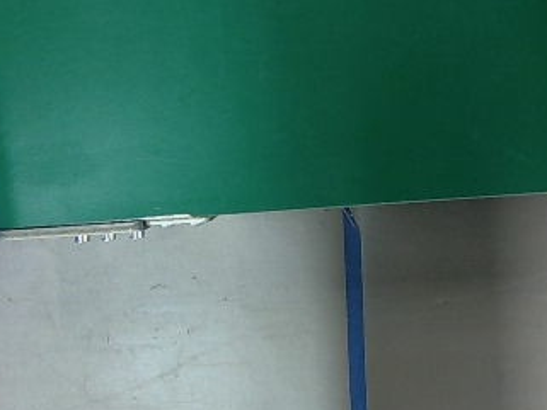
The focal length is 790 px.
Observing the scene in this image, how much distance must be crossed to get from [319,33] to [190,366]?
8.54 inches

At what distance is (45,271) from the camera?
0.480 meters

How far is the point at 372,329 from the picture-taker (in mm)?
475

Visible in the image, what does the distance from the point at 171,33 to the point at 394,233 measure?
176 mm

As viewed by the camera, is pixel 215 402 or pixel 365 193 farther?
pixel 215 402

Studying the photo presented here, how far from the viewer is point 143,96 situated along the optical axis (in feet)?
1.309

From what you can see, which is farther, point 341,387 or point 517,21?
point 341,387

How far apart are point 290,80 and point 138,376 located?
0.688 feet

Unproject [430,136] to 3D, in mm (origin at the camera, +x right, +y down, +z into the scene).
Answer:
(78, -34, 394)

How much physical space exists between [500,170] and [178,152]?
162mm

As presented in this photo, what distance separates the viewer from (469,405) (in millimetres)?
476

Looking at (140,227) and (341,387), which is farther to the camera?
(341,387)

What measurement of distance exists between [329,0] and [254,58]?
0.152ft

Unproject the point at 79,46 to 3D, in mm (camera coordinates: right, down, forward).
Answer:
(-96, -78, 398)

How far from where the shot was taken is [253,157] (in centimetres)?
39.8

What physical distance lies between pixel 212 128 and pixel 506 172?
5.88 inches

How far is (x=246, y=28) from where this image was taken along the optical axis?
394 millimetres

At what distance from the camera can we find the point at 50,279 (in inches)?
18.91

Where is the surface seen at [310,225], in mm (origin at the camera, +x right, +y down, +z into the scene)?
(22, 12, 471)

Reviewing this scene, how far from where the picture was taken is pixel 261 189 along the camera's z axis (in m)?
0.399

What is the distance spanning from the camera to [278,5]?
39.3 cm
